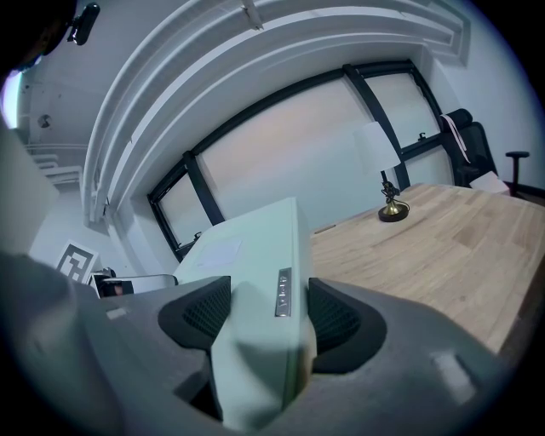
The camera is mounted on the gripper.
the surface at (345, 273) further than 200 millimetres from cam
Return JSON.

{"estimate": true}

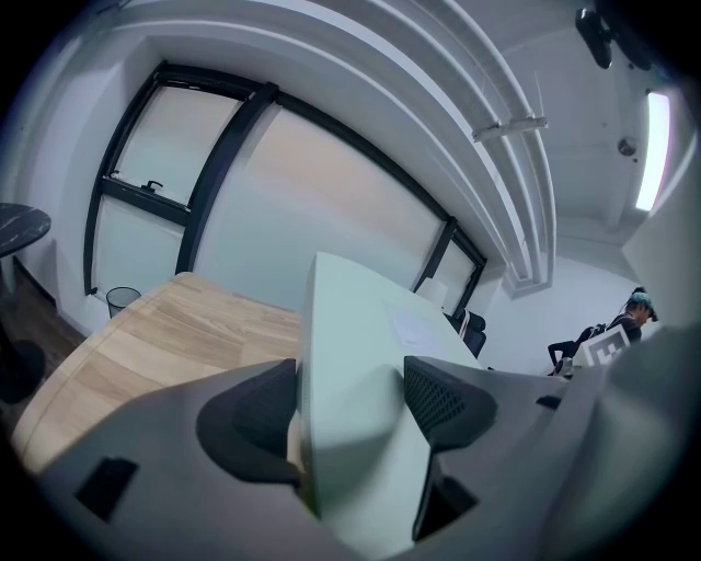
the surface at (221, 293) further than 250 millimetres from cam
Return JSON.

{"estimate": true}

